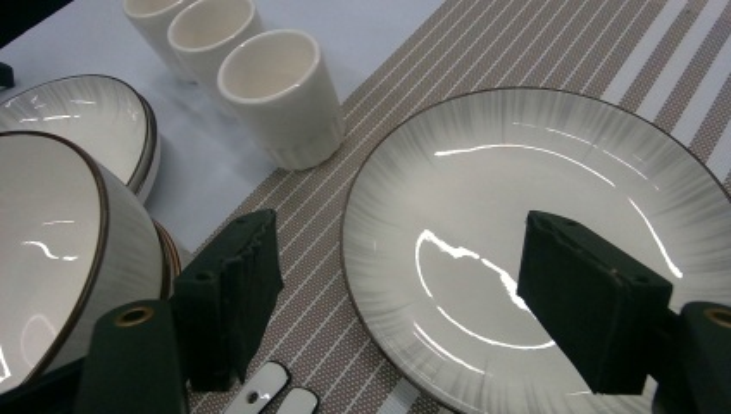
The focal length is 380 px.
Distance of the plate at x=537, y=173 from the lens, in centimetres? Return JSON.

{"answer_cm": 22.3}

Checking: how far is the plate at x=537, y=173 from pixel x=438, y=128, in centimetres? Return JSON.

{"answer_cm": 6.4}

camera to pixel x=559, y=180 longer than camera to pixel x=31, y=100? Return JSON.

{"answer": false}

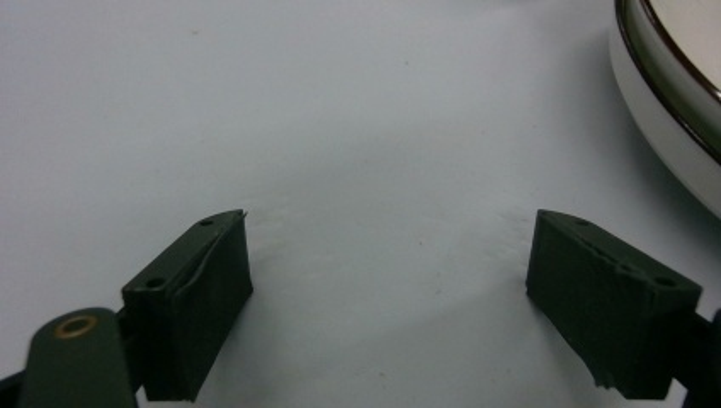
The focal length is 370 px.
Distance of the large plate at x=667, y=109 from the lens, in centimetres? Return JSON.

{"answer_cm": 9.3}

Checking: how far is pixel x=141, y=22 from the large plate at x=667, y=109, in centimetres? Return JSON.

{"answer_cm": 19.7}

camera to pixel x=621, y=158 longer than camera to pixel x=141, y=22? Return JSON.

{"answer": false}

